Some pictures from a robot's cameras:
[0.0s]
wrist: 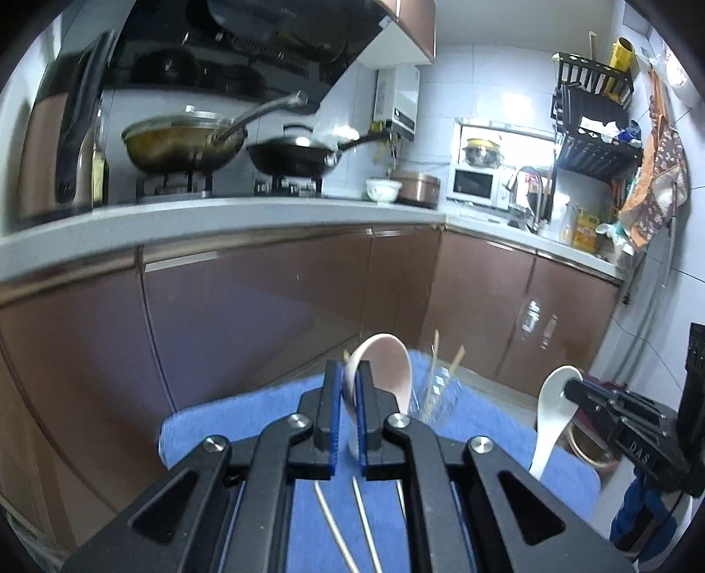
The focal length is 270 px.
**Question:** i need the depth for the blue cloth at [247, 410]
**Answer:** approximately 425 mm

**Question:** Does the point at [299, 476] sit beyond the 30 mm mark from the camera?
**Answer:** yes

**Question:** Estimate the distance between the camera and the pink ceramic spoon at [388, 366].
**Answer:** approximately 144 mm

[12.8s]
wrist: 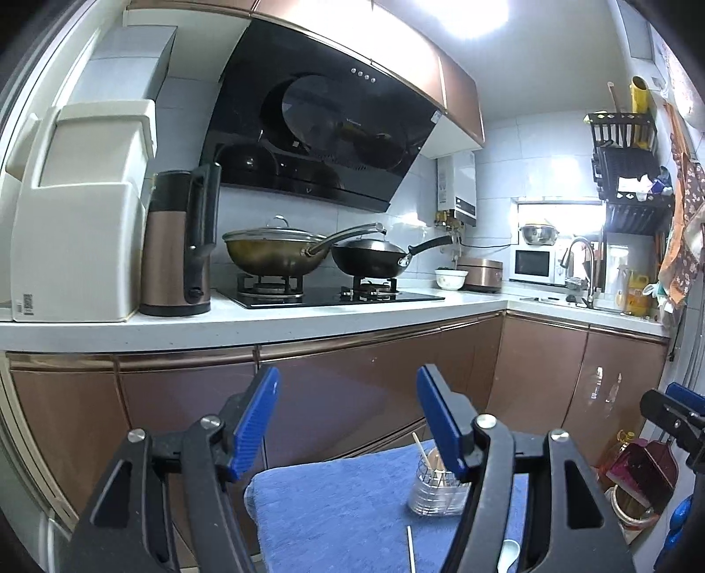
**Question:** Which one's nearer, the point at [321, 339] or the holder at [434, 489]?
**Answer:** the holder at [434, 489]

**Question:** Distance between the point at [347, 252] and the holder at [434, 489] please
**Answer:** approximately 778 mm

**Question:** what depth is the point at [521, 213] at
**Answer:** approximately 1569 mm

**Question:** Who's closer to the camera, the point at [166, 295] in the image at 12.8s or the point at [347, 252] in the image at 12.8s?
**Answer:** the point at [166, 295] in the image at 12.8s

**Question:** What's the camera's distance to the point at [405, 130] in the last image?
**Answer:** approximately 945 mm

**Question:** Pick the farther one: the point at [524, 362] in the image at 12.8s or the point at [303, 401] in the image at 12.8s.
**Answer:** the point at [524, 362] in the image at 12.8s

